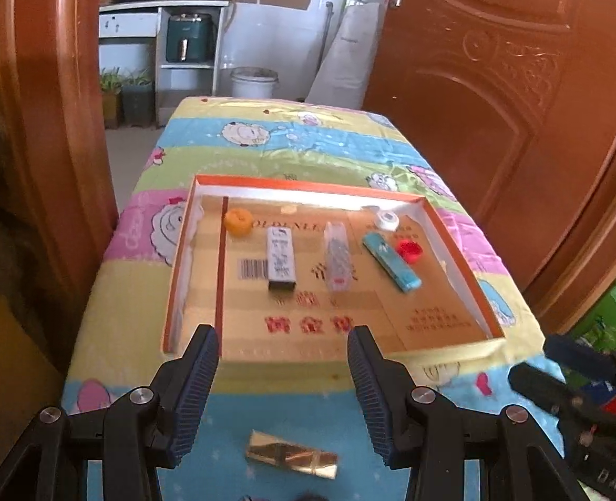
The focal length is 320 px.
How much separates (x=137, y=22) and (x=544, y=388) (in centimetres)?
187.4

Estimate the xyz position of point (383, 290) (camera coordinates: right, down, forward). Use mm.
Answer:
(77, 40, 321)

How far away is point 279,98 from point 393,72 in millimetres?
1277

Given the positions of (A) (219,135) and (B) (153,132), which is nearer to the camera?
(A) (219,135)

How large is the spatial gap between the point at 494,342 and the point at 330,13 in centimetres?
222.3

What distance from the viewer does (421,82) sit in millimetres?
848

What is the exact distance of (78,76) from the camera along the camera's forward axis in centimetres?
18.3

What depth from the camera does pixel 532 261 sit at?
631 mm

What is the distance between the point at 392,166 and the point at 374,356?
494 millimetres

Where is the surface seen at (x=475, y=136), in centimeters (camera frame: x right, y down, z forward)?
(43.8, -29.3, 72.5)

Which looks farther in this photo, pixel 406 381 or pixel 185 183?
pixel 185 183

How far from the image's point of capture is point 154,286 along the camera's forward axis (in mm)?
269

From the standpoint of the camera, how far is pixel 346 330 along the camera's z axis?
26.6 cm

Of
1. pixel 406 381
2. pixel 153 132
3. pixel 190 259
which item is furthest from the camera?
pixel 153 132

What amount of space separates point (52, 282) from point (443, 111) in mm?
944

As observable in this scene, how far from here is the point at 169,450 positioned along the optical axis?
0.06 m

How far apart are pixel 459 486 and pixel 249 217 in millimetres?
323

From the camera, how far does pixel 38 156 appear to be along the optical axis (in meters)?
0.16

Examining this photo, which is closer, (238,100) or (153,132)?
(238,100)

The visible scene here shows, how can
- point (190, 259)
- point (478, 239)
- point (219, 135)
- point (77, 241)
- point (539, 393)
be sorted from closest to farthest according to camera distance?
point (539, 393)
point (77, 241)
point (190, 259)
point (478, 239)
point (219, 135)

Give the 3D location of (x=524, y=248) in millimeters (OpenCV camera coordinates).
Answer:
(517, -3, 649)

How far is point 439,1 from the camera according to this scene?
2.227 feet

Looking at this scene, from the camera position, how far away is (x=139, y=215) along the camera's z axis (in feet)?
1.09
